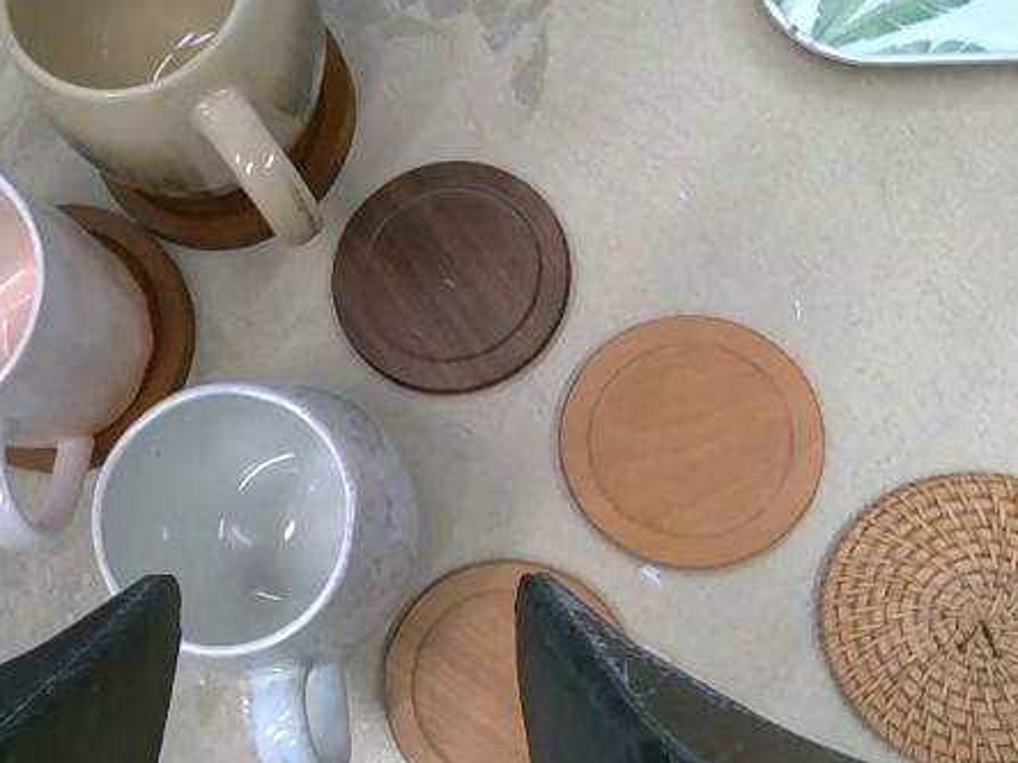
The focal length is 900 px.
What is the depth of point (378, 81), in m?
0.357
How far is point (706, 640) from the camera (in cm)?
31.1
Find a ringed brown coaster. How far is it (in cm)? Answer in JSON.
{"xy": [968, 605], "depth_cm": 29.4}
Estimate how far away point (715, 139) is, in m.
0.330
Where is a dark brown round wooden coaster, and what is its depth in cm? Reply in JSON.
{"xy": [453, 267], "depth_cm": 33.6}
